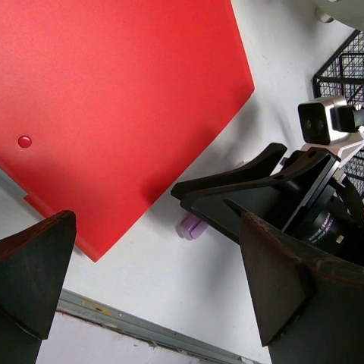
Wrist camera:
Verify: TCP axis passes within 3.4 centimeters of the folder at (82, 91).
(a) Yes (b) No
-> (b) No
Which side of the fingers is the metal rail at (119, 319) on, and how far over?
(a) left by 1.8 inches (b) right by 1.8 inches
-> (a) left by 1.8 inches
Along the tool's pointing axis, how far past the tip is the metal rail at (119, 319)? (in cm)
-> 0.9 centimeters
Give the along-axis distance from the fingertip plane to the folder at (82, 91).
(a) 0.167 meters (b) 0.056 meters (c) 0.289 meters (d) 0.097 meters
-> (d) 0.097 meters
